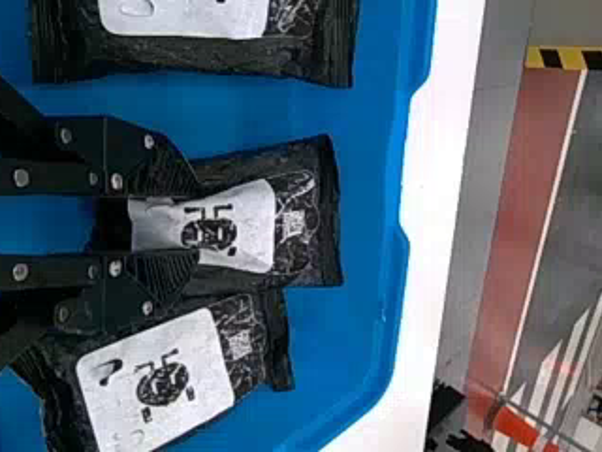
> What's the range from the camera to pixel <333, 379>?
26.9 centimeters.
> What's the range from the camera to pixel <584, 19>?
168.2 centimeters.
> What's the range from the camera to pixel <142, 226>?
15.9 centimeters.
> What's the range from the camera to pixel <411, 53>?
19.0 centimeters.
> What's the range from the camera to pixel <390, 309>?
24.8 centimeters.
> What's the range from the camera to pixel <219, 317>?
20.7 centimeters.
